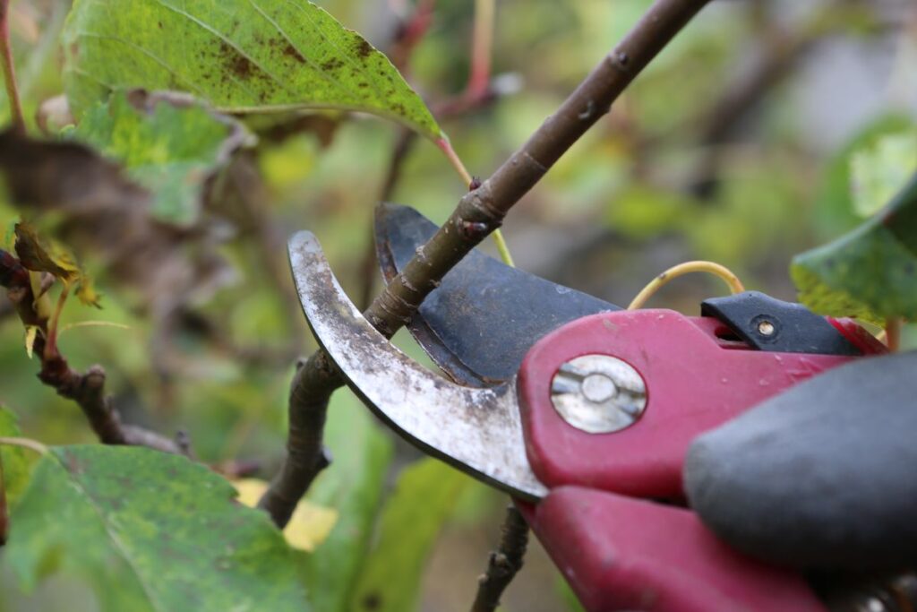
[INFO] true width of the pivot bolt at 599,393: 20 mm
[INFO] the green leaf at 162,147 span across: 36 mm
[INFO] larger camera distance the green leaf at 162,147 or the pivot bolt at 599,393: The green leaf
